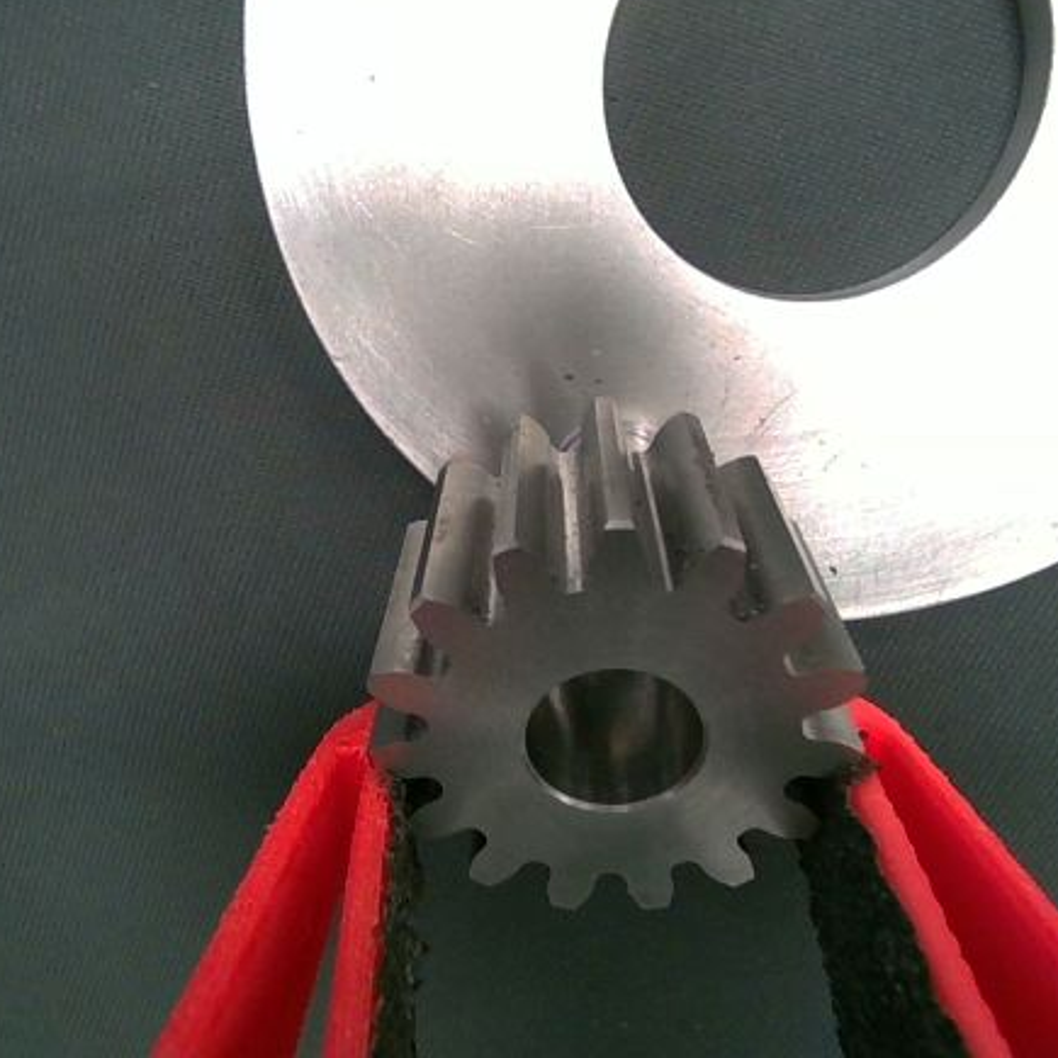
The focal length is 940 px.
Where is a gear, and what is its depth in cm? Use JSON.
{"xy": [616, 657], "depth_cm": 7.5}
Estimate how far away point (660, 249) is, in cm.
11.5
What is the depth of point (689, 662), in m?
0.075
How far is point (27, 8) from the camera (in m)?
0.118
